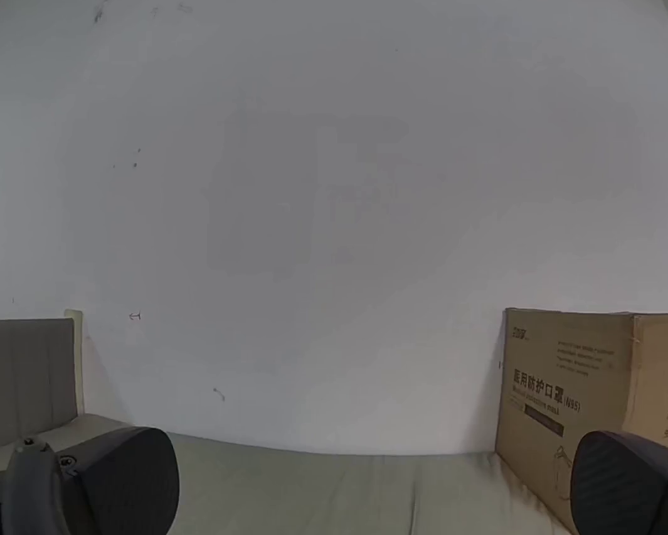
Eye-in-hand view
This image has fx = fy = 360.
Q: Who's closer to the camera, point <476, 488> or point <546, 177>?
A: Point <476, 488>.
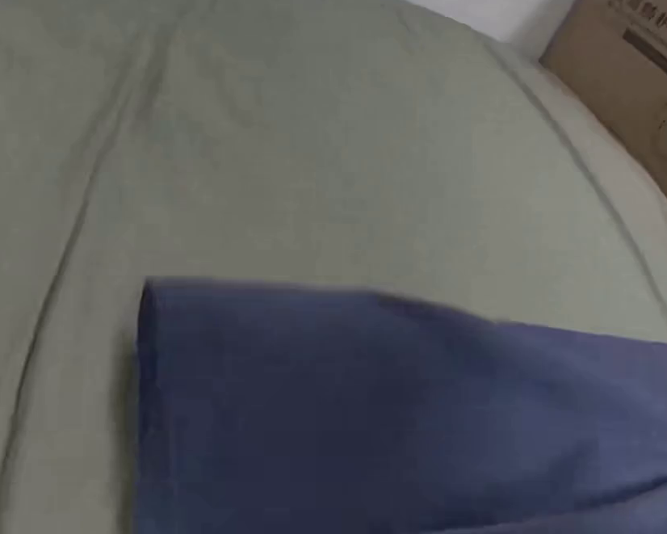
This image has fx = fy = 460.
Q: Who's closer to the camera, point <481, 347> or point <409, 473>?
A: Point <409, 473>.
